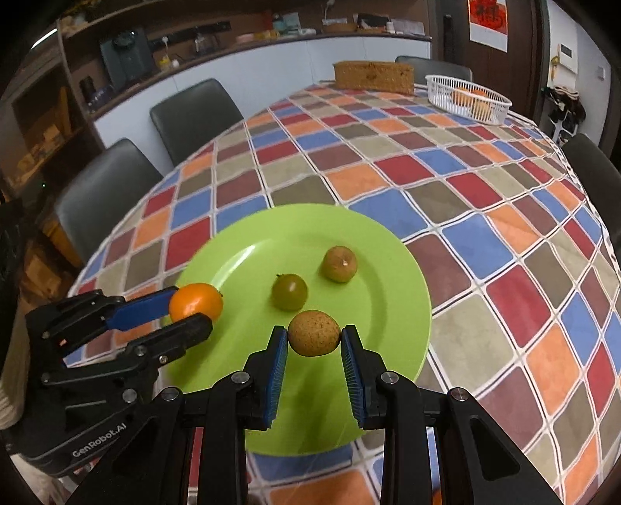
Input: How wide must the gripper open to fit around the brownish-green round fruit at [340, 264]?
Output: Approximately 1.1 in
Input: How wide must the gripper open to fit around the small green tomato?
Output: Approximately 1.1 in
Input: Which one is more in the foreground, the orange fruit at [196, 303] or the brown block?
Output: The orange fruit
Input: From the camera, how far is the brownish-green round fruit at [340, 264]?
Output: Approximately 7.2 in
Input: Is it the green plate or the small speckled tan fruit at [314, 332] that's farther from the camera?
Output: The green plate
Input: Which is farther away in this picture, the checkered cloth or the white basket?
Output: The white basket
